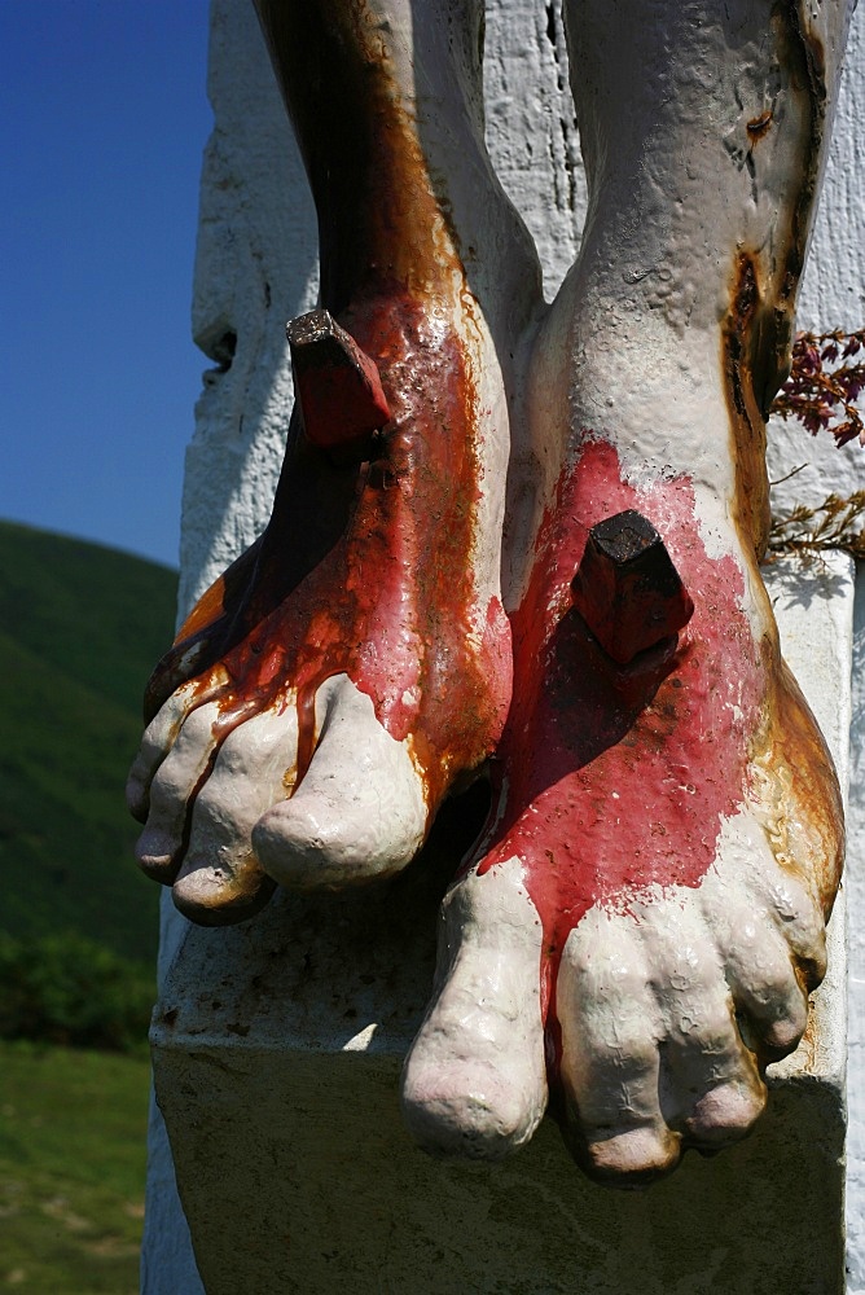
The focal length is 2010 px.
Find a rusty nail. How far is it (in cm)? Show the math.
Position in the image: (629, 587)
Opposite edges: (617, 513), (640, 652)
Span in pixels = sqrt((640 - 617)^2 + (652 - 513)^2) = 141 px
True span ≈ 3.5 cm
Depth = focal length * true span / span in pixels = 2010 * 3.5 / 141 = 49.9 cm
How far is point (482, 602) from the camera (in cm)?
56.5
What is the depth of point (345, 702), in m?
0.530
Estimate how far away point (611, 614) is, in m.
0.509
